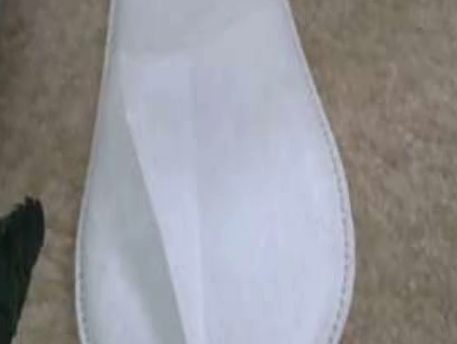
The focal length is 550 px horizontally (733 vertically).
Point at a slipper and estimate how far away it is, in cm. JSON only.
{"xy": [213, 186], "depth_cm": 21.3}
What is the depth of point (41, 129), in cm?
27.4
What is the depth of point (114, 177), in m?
0.227
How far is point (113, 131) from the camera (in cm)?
23.4
